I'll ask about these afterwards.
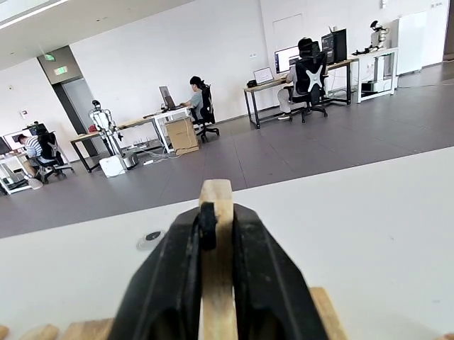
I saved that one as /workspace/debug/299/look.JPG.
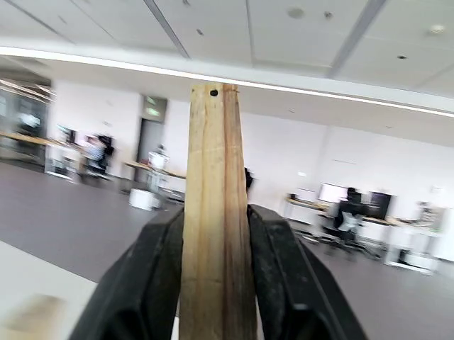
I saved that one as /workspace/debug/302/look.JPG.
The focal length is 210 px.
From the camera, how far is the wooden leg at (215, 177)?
~3.7 inches.

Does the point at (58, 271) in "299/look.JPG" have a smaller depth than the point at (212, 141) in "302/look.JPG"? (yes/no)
No.

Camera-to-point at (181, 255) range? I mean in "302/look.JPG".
~3.3 inches.

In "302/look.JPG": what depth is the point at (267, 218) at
~3.2 inches.

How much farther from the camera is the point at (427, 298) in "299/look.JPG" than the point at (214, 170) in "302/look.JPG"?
3.7 inches.

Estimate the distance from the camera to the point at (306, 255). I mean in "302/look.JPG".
~2.6 inches.

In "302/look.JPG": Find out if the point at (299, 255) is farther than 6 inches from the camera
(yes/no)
No.

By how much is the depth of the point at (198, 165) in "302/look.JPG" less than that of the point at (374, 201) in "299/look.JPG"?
8.4 inches.

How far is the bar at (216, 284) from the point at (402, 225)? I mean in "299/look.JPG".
~11.2 inches.

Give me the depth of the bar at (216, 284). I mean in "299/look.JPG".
~3.3 inches.

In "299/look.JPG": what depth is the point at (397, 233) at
~9.9 inches.

